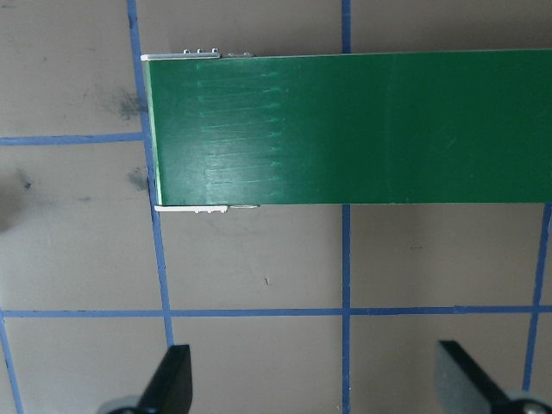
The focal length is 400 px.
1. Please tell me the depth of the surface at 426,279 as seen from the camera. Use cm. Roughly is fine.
Approx. 51cm
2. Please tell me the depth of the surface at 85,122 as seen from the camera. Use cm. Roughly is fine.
Approx. 49cm
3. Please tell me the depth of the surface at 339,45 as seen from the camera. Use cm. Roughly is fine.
Approx. 45cm
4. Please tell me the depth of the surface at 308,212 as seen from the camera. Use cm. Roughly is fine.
Approx. 50cm
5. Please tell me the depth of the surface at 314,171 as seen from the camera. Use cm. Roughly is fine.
Approx. 41cm
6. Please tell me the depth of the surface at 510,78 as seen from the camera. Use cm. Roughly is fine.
Approx. 39cm
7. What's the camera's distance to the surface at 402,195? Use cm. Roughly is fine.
Approx. 41cm
